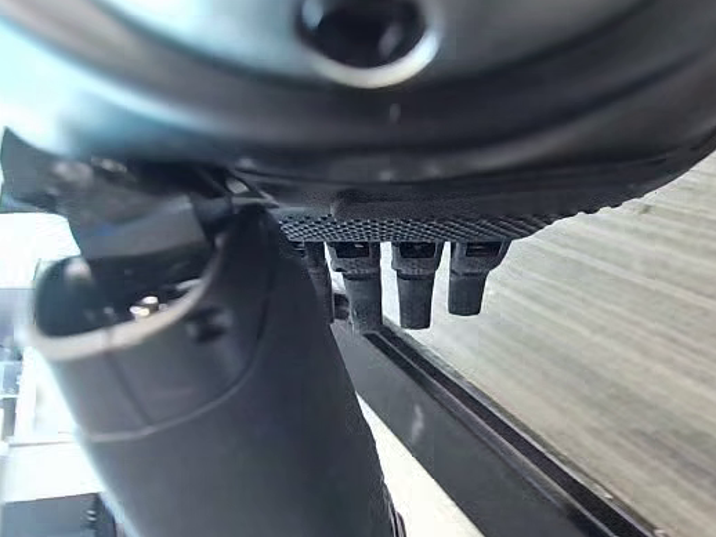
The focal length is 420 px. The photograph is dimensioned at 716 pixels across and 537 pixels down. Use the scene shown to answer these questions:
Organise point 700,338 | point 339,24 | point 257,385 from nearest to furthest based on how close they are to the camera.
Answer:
point 339,24, point 257,385, point 700,338

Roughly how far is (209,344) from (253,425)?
15mm

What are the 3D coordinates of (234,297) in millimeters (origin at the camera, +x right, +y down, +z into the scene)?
(-18, 4, 63)

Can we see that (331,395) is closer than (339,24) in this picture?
No

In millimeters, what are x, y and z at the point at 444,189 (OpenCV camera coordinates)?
(14, -13, 66)

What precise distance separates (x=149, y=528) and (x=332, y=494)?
0.031 m

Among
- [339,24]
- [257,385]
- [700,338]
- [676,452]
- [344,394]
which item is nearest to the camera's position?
[339,24]

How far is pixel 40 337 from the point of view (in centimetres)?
6.7

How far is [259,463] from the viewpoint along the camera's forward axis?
0.221 ft

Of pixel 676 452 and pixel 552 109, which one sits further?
pixel 676 452

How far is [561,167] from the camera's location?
59 mm

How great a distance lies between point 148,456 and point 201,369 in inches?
0.63

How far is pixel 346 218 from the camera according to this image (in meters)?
0.078

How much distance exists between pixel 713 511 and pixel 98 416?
6.74 inches

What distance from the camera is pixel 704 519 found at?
0.123 metres

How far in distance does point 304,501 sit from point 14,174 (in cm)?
6.6

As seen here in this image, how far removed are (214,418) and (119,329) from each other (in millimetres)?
18

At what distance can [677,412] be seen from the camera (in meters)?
0.172

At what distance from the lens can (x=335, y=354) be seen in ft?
0.277

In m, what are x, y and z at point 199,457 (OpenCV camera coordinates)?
(-0.023, 0.028, 0.064)

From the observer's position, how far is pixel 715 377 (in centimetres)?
16.9

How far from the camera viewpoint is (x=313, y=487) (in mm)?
75

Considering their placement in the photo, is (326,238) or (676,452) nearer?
(326,238)
